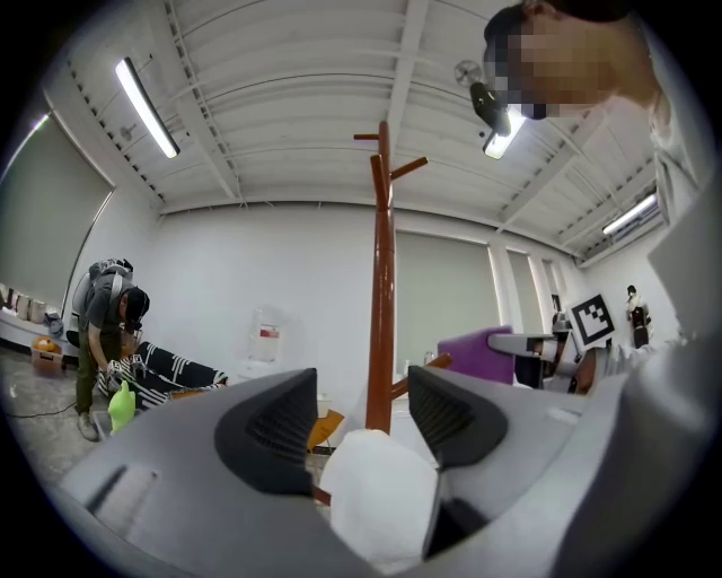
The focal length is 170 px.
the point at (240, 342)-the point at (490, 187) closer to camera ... The point at (240, 342)
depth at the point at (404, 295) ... 1.77 m
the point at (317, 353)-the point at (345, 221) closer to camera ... The point at (317, 353)
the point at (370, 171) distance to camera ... 1.67 m
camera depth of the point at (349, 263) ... 1.77 m
